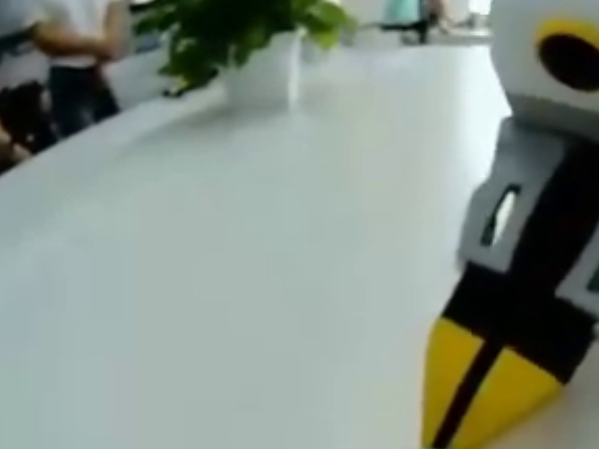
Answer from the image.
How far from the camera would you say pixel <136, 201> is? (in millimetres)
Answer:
445 mm
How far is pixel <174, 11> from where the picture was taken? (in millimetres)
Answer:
663 mm
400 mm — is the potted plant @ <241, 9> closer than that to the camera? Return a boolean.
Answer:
false
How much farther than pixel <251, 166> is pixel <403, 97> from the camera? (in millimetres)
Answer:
232 mm
